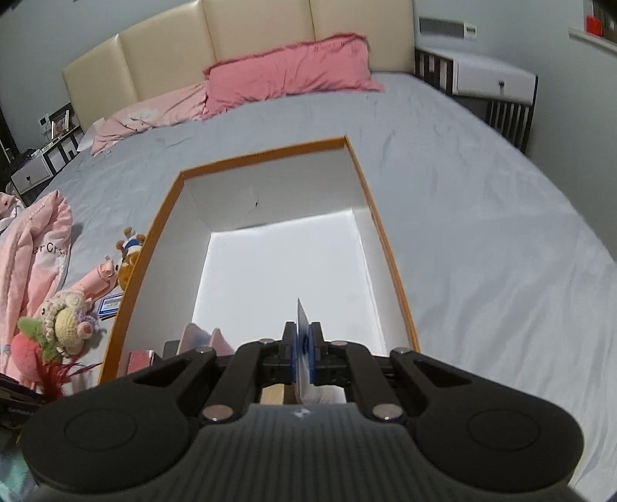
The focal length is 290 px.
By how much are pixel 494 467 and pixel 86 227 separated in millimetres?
662

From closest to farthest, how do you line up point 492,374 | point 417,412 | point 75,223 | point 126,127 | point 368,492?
point 368,492
point 417,412
point 492,374
point 75,223
point 126,127

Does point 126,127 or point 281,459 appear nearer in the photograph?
point 281,459

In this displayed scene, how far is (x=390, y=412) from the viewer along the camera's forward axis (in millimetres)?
57

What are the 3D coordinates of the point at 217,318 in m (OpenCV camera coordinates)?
(-0.107, 0.057, 0.303)

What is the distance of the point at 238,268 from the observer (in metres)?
0.35

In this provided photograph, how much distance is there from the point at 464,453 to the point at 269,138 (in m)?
0.67

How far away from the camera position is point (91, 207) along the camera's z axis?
0.50 metres

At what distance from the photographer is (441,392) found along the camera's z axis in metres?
0.06

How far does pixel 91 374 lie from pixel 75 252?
0.28 m

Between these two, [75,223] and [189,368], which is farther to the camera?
[75,223]

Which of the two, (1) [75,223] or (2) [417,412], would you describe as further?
(1) [75,223]

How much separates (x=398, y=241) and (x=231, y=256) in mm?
220

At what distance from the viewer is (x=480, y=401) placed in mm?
56

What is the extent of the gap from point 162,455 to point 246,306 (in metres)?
0.28

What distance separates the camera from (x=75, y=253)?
1.331ft

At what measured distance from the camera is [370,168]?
49.9cm

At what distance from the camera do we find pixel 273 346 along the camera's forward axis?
0.330ft

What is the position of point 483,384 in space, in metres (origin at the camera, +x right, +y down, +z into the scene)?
(0.045, 0.031, 0.062)

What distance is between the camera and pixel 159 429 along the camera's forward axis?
4.7 cm

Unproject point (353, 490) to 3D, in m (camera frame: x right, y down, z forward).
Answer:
(0.006, 0.036, 0.036)

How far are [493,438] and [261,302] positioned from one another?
0.29m

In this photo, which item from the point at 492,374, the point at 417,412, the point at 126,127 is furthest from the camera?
the point at 126,127
